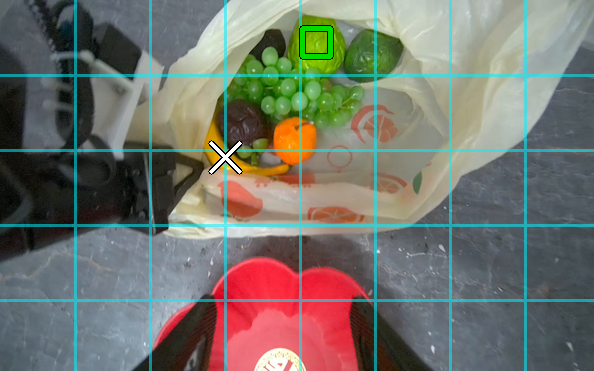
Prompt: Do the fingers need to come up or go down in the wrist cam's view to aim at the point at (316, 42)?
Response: Up

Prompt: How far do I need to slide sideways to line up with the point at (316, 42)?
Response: Right: 0.041 metres

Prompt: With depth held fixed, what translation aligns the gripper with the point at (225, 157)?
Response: Left: 0.068 metres and up: 0.004 metres

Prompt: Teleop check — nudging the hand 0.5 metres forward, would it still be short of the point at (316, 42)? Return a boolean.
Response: False

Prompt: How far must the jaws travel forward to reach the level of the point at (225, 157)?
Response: 0.175 metres

